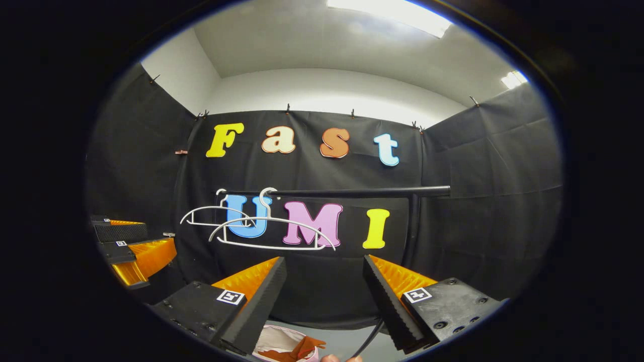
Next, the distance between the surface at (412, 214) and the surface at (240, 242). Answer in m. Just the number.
0.986

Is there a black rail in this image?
Yes.

